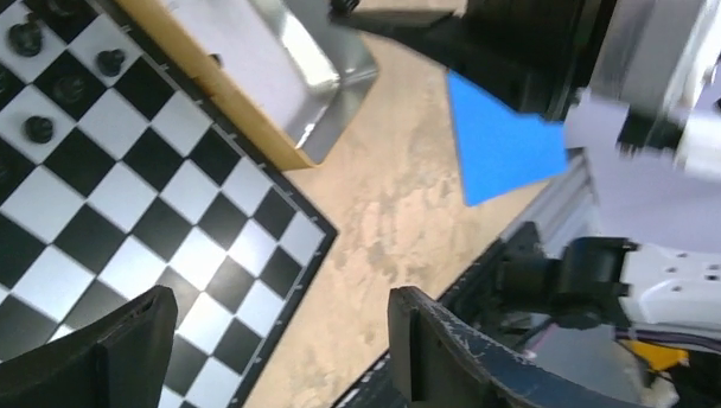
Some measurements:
The camera sees the point at column 639, row 363 at a depth of 90 cm.
Straight-line distance, the point at column 152, row 176 to the point at column 65, row 148: 5 cm.
The depth of the point at column 396, row 129 is 51 cm.
Checking the point at column 704, row 80 against the point at column 152, row 176, the farther from the camera turns out to be the point at column 152, row 176.
The point at column 65, row 148 sits 28 cm from the camera.
Of the point at column 129, row 172 and the point at column 353, row 285, the one farther from the camera is the point at column 353, row 285.
